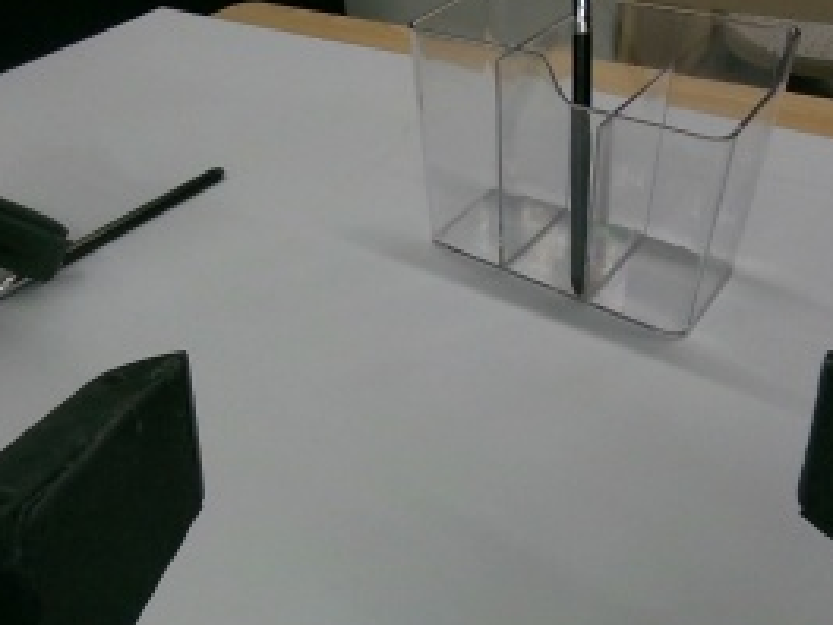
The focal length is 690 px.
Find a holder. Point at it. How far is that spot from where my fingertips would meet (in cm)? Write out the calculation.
Where the fingertips would meet: at (491, 390), depth: about 11.2 cm
Holder: at (683, 108), depth: about 26.5 cm
Forward = object depth - fingertip depth = 26.5 - 11.2 = 15.3 cm
Right of the fingertips: about 8.7 cm
Down from the fingertips: about -9.8 cm
Total distance = sqrt(forward^2 + right^2 + down^2) = sqrt(15.3^2 + 8.7^2 + (-9.8)^2) = 20.1 cm
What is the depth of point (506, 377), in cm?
25.9
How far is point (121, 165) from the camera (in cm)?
40.8
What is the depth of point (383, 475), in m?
0.231
